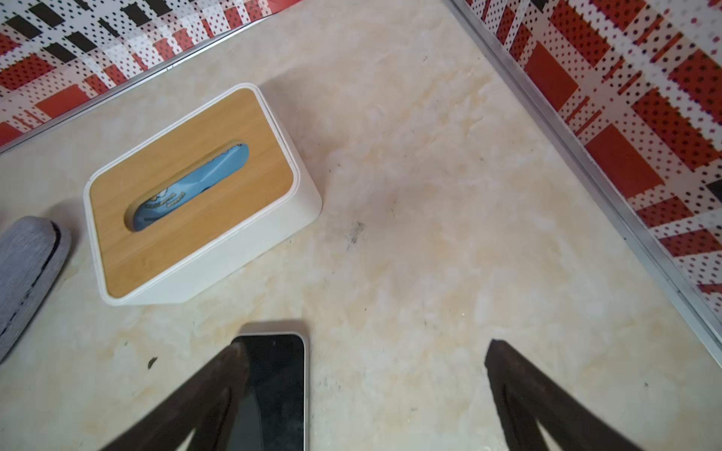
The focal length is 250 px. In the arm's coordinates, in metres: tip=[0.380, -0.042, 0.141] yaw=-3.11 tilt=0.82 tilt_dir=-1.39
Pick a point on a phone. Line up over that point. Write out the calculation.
Phone: at (272, 418)
Where the gripper would land: (388, 340)
Gap right in the picture ≈ -0.097 m
Gap up in the picture ≈ -0.057 m
Picture right, in the arm's axes = (cos(yaw), sin(yaw)) = (cos(-3.11), sin(-3.11)) = (-1.000, -0.032)
Picture up, in the arm's axes = (-sin(yaw), cos(yaw)) = (0.032, -1.000)
Move = gap right · picture right + gap up · picture up = -0.097 · (-1.000, -0.032) + (-0.057) · (0.032, -1.000) = (0.095, 0.060) m
Goal = tip + move = (0.380, -0.042) + (0.095, 0.060) = (0.475, 0.018) m
Length of the move = √(0.095² + 0.060²) = 0.112 m
Lined up already (within 0.02 m)? 0.112 ≥ 0.02, so no
